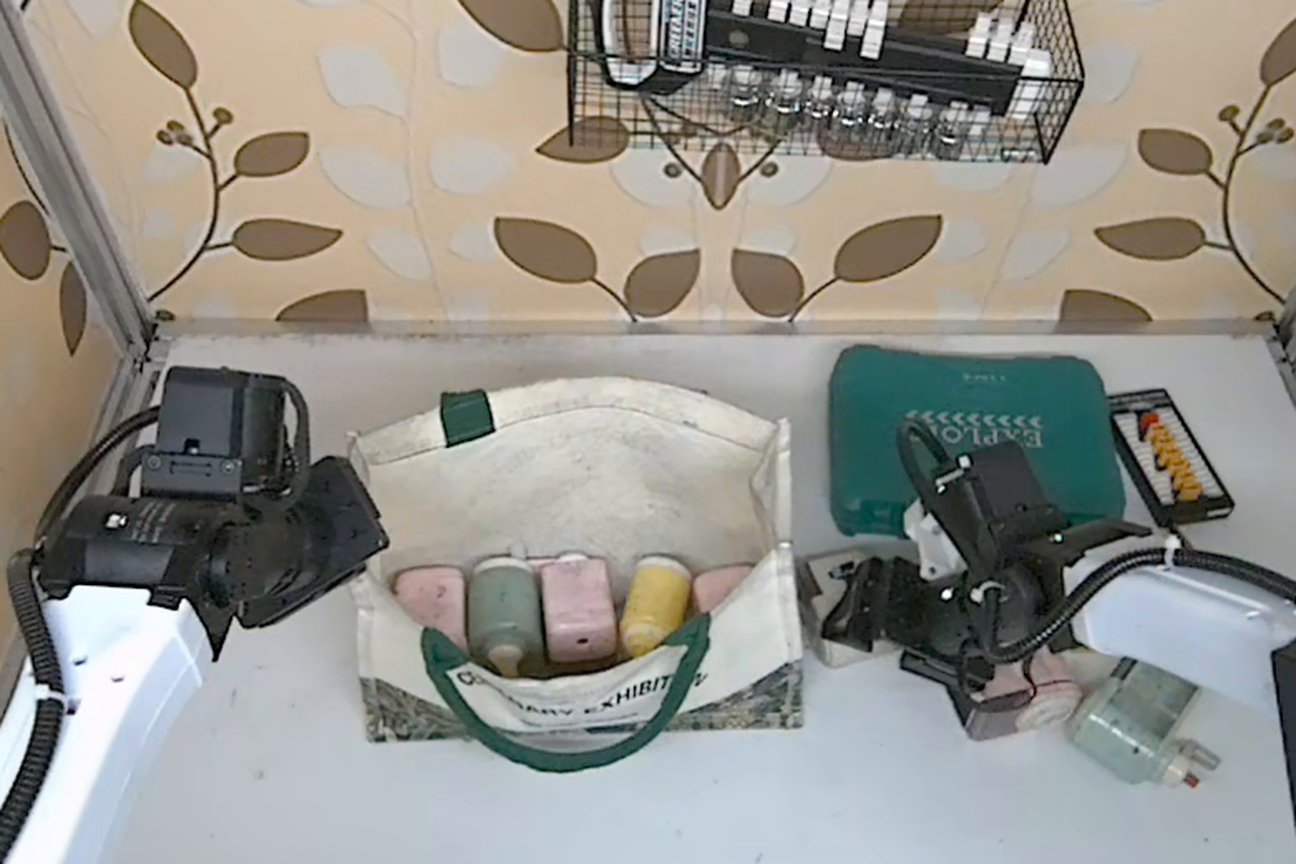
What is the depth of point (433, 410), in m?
0.86
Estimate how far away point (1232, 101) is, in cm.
105.8
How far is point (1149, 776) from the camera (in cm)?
89.4
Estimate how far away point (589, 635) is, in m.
0.93
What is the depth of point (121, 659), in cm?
50.7
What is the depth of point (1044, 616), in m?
0.72
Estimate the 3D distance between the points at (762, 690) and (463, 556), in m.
0.26
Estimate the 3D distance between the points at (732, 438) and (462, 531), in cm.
22.5
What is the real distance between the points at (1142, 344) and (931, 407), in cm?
27.4
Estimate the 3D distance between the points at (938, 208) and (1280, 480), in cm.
39.6
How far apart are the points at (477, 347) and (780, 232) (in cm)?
31.6
